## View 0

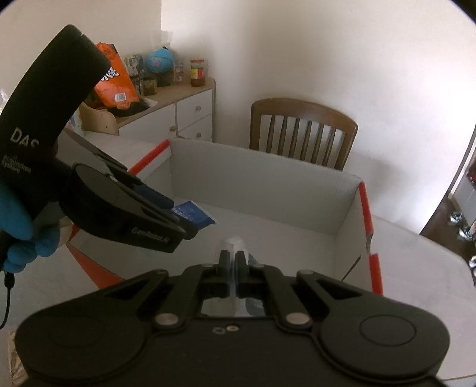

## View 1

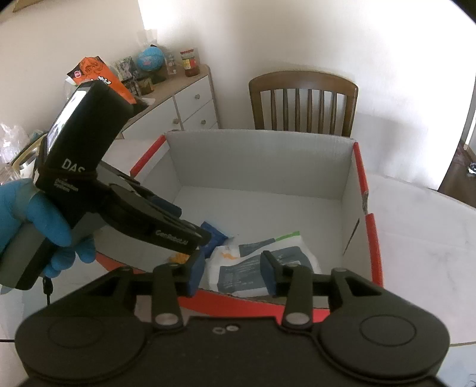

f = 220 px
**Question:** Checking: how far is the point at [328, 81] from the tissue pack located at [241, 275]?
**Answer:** 853 mm

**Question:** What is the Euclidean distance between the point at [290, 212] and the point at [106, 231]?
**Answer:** 248 mm

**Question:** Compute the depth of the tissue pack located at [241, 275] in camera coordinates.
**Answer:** 222 mm

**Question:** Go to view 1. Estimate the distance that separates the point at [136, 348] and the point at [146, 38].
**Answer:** 1318 mm

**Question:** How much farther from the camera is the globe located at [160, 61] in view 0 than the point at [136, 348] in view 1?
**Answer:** 831 mm

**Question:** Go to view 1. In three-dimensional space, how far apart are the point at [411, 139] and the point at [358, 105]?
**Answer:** 317 mm

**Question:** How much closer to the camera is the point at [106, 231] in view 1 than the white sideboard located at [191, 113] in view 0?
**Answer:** 664 mm

